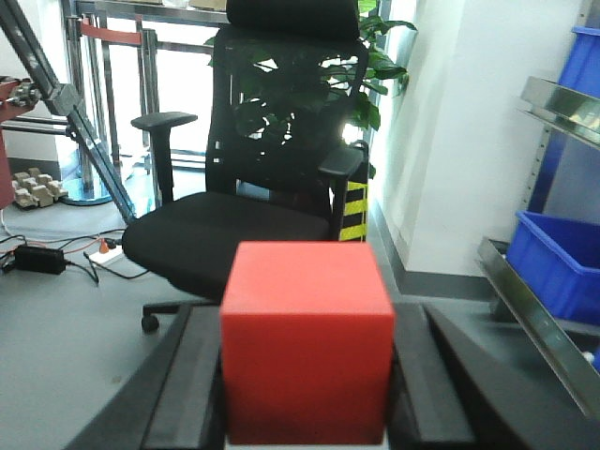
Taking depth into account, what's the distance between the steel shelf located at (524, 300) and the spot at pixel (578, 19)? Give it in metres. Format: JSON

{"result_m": 0.8}

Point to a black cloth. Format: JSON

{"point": null}

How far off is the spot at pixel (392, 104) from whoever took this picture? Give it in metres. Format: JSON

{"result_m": 2.3}

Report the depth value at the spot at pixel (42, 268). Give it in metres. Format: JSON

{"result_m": 1.8}

